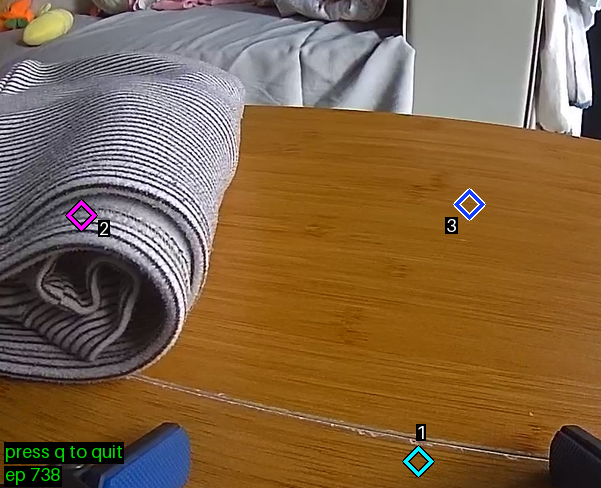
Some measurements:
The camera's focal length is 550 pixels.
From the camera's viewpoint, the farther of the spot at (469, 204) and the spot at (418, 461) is the spot at (469, 204).
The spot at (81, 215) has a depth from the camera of 15.6 centimeters.
